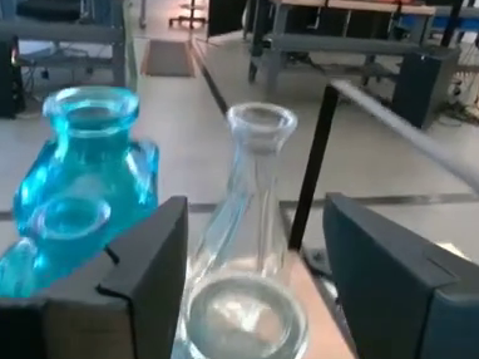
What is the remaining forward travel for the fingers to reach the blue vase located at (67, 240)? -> roughly 3.4 centimeters
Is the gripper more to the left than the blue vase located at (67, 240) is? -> no
